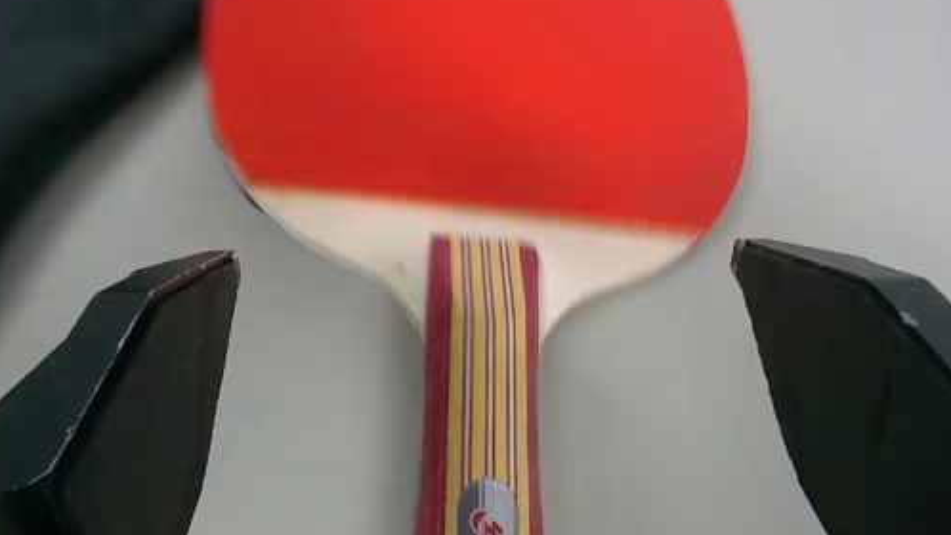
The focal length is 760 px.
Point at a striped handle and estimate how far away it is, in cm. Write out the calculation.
Location: (478, 451)
Endpoints: (423, 441), (538, 437)
Span in pixels = sqrt((538 - 423)^2 + (441 - 437)^2) = 115 px
Physical span ≈ 2.4 cm
Depth = focal length * physical span / span in pixels = 760 * 2.4 / 115 = 15.9 cm
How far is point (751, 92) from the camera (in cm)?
21.8
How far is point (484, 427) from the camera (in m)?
0.158
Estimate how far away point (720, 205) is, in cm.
19.9
